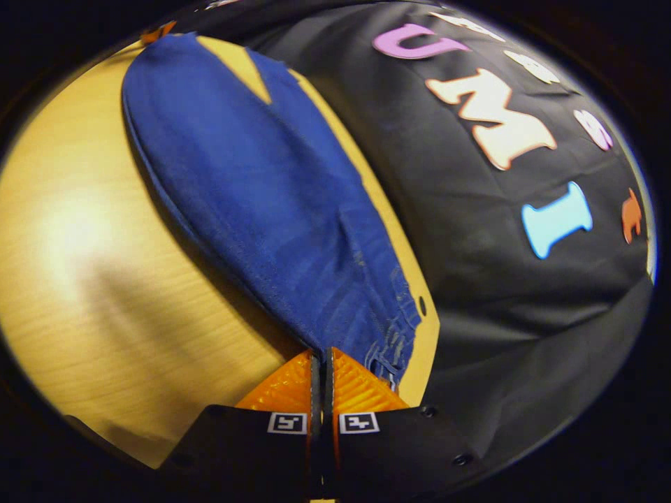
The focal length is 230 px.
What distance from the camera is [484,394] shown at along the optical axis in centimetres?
48.1

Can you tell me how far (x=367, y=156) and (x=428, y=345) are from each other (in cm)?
60.2

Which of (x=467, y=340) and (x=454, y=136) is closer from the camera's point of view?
(x=454, y=136)

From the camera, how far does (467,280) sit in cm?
58.7

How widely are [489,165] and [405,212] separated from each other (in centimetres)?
29.5

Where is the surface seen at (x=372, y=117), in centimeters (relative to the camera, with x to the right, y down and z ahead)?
(11.5, -44.5, 53.7)

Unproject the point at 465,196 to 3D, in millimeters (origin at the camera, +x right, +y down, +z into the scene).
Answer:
(346, -166, 504)

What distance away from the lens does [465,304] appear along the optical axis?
622mm

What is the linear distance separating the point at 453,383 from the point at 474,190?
755mm

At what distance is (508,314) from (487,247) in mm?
295

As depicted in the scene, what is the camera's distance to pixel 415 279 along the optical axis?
0.55m

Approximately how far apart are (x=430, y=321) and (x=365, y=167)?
0.51 metres

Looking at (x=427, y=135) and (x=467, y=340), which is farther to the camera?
(x=467, y=340)

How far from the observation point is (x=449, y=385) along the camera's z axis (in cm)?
61.2

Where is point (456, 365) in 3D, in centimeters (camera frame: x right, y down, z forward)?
(48.4, 50.3, 67.9)

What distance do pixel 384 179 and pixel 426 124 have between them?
0.23 m

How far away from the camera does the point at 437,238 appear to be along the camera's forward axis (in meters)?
0.59

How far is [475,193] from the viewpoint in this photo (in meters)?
0.49

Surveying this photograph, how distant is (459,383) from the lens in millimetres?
595

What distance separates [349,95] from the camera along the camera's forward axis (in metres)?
0.53

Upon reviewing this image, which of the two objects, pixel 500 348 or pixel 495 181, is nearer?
pixel 495 181
